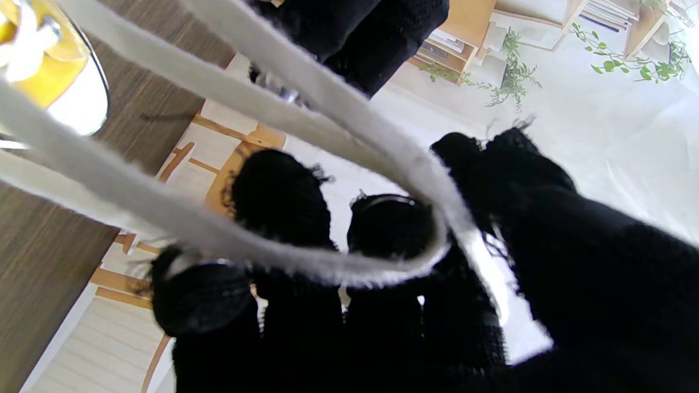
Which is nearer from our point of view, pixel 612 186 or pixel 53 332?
pixel 53 332

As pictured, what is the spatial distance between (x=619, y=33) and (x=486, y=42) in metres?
0.265

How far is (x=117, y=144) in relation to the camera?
274mm

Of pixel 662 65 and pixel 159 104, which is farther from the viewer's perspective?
pixel 662 65

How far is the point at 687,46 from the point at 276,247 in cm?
89.9

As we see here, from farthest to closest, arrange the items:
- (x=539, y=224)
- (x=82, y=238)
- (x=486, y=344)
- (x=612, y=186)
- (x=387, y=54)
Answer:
1. (x=612, y=186)
2. (x=82, y=238)
3. (x=387, y=54)
4. (x=486, y=344)
5. (x=539, y=224)

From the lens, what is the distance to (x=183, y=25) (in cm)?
29.5

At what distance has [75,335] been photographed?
29.4 centimetres

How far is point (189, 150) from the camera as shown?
36.6 centimetres

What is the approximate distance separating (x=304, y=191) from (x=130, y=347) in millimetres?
328

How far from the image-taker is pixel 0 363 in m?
0.235

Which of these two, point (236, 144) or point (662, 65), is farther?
point (662, 65)

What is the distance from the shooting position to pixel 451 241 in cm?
8.8

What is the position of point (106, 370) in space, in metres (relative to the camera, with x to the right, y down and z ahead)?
(-0.231, 0.165, 0.288)

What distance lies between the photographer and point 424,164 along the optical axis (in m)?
0.085

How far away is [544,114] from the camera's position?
543 mm

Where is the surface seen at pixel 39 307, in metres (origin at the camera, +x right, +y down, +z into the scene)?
(-0.264, 0.095, 0.257)

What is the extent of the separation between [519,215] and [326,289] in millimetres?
51

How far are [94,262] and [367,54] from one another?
33.0 centimetres

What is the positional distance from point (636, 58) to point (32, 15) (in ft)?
2.712

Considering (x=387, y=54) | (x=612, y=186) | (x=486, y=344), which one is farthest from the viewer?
(x=612, y=186)

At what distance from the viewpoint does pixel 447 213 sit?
85 millimetres

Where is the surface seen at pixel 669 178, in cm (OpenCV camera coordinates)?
(56.3, -3.1, 53.9)
